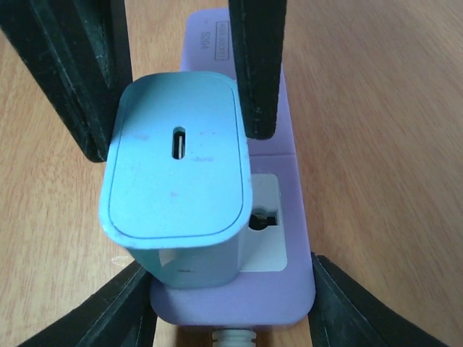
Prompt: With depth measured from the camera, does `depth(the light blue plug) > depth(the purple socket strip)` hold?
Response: No.

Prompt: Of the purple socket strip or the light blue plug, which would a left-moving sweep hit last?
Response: The light blue plug.

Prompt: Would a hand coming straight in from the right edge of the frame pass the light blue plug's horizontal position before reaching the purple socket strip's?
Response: No.

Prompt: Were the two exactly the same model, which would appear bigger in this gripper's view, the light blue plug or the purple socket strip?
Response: The light blue plug.

